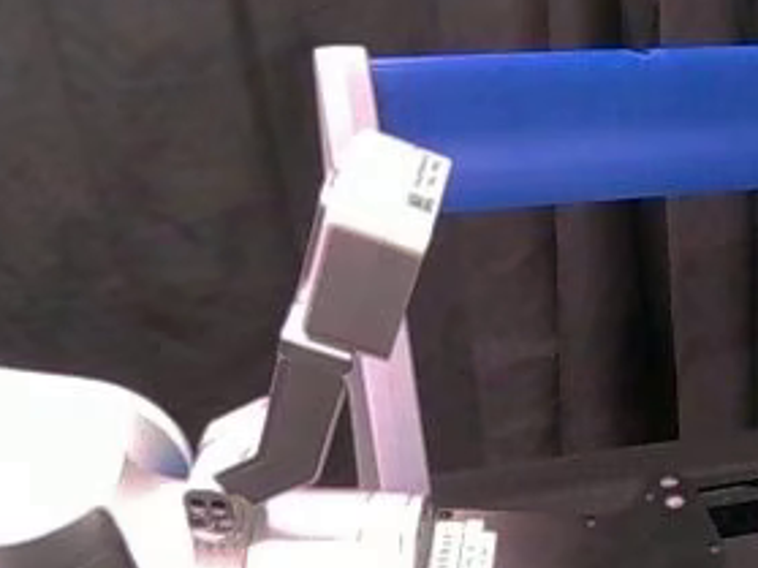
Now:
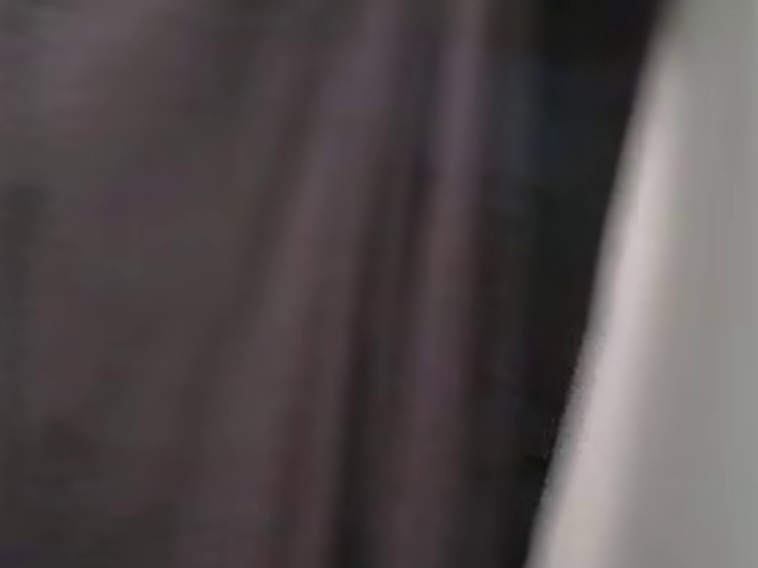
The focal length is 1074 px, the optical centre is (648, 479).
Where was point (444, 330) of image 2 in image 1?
out of view
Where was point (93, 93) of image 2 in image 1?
out of view
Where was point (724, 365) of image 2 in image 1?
out of view
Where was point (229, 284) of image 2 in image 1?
out of view
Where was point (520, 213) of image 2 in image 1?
out of view
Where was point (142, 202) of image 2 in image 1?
out of view
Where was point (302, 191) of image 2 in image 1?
out of view
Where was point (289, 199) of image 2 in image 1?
out of view
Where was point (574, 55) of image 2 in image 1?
out of view
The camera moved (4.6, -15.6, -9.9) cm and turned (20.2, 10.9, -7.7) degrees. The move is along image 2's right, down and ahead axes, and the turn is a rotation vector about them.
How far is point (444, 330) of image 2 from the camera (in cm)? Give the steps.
Same point in image 1: out of view, so can't triangulate
Depth by eye ≈ 109.3 cm
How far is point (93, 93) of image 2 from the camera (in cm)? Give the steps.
Same point in image 1: out of view, so can't triangulate
Depth by eye ≈ 106.1 cm
